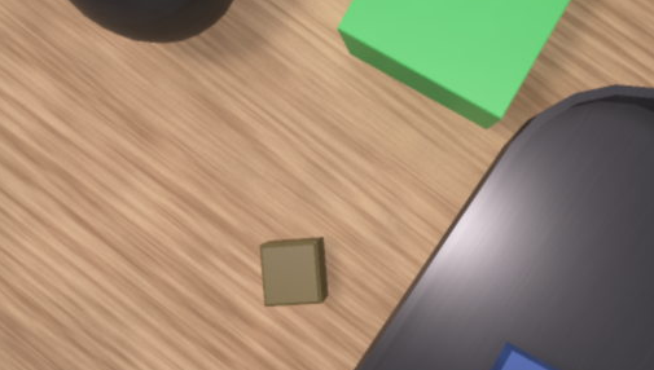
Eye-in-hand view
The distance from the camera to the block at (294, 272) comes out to 16.2 cm.
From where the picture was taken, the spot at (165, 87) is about 18.4 cm away.
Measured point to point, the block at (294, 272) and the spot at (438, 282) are 4.9 cm apart.
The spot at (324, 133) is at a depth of 17.3 cm.
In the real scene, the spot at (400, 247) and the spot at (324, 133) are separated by 4.9 cm, point to point.
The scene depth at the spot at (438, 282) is 16.3 cm.
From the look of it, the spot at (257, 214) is 17.8 cm from the camera.
